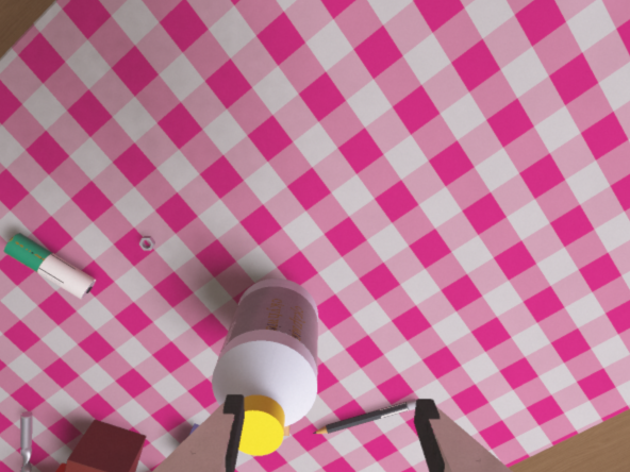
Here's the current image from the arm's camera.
By my estimate, the nut at (143, 242) is 34.6 cm from the camera.
The battery at (49, 265) lies at roughly 33.7 cm from the camera.
Along the camera's viewing axis, the block at (101, 468) is 36.1 cm out.
The range from the camera to the bottle at (270, 361) is 26.2 cm.
